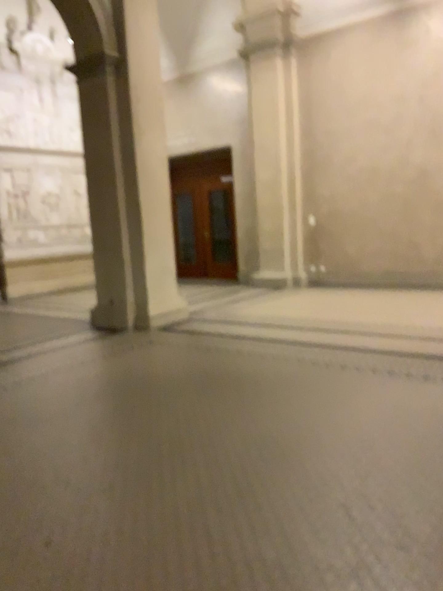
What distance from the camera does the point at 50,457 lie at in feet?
8.64

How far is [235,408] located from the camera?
3.15 meters

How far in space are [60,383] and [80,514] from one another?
1.98m

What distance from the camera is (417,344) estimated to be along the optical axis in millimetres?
4293

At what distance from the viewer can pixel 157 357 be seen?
4469 millimetres

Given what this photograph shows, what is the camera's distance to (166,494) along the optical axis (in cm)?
218

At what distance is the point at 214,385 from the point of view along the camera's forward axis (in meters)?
3.62

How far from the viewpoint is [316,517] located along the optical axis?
1950 mm

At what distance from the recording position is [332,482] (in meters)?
2.20

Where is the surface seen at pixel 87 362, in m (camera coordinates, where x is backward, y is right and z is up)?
(-4.47, -1.19, -0.66)

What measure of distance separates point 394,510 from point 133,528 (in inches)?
40.3

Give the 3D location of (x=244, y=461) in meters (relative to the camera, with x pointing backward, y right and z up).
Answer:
(-2.44, 0.12, -0.84)

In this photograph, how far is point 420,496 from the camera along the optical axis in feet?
6.78

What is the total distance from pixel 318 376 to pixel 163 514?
192 centimetres

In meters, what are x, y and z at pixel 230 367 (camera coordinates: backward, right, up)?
(-4.05, 0.08, -0.63)

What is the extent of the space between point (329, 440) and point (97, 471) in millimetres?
1188

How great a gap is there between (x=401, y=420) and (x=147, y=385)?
5.89 ft
